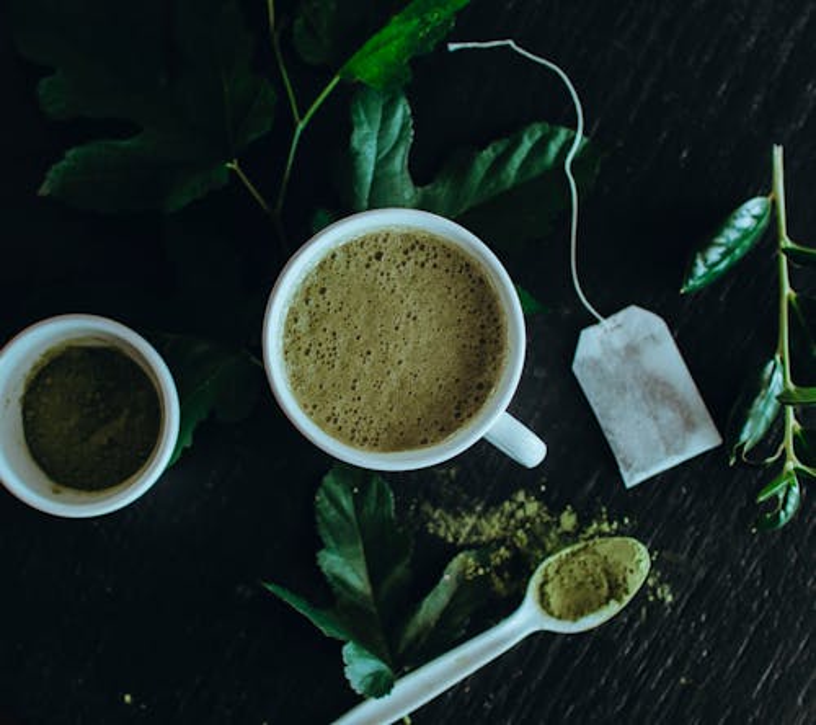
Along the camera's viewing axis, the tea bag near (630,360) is 60.9 cm out.
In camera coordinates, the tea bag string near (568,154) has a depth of 59.1 cm.
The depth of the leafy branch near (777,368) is 60.0 cm.
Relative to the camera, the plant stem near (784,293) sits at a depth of 60.2 cm.
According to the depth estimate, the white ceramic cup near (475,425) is 54.5 cm from the camera.
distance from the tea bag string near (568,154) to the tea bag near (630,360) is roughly 8.2 cm
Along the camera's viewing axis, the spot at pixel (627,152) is 60.7 cm out.
